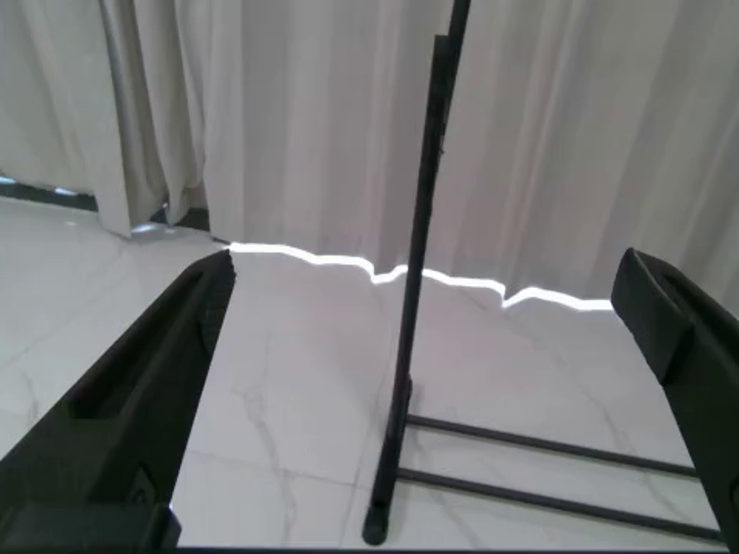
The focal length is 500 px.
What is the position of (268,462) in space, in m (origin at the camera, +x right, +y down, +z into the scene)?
(-0.187, 0.347, 0.943)

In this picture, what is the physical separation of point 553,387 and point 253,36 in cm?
121.0

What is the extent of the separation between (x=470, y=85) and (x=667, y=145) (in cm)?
56.0

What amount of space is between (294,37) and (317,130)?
252 mm

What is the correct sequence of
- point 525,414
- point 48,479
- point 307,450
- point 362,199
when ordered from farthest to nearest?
point 362,199
point 525,414
point 307,450
point 48,479

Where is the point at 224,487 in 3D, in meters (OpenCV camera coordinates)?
(-0.255, 0.371, 0.889)

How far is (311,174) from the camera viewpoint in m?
1.555

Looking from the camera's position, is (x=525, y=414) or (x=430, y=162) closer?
(x=430, y=162)

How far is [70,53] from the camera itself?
142.4 cm

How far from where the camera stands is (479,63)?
1.327 metres

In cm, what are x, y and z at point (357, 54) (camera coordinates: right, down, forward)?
(-3.0, -60.4, 136.5)

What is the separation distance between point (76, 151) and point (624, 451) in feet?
5.857

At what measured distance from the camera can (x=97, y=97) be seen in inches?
57.38

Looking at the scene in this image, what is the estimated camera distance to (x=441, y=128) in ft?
2.264

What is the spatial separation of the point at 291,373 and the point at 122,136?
930 mm

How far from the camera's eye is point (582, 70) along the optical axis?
128.8 cm

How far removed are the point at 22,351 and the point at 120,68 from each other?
81.2 centimetres

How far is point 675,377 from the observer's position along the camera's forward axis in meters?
0.181

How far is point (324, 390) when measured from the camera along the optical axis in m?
1.127

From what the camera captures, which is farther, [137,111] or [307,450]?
[137,111]

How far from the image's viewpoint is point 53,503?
0.112m

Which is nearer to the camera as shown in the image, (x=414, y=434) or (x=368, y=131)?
(x=414, y=434)

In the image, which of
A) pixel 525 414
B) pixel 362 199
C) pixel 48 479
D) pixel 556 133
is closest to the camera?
pixel 48 479
